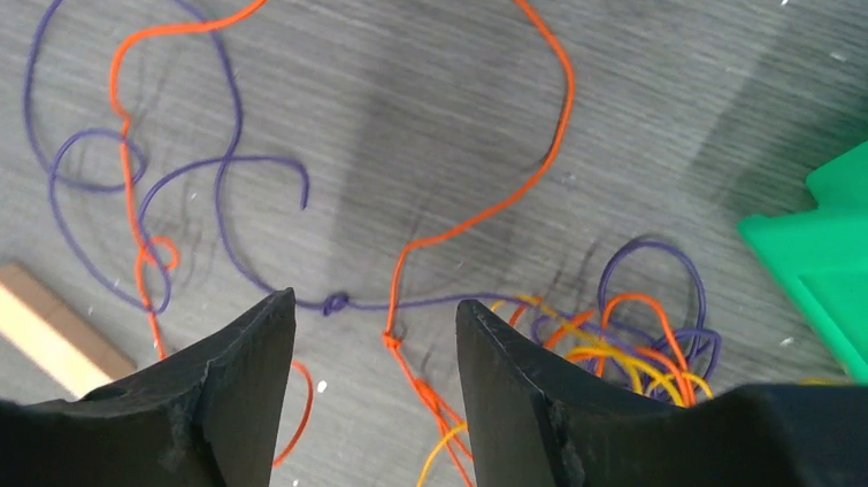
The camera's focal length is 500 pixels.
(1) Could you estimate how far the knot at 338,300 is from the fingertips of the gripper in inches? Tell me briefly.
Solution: 2.0in, roughly.
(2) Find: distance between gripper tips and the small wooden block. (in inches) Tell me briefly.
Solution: Roughly 6.8in.
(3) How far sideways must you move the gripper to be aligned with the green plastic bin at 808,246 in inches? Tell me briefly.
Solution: Maybe 4.2in right.
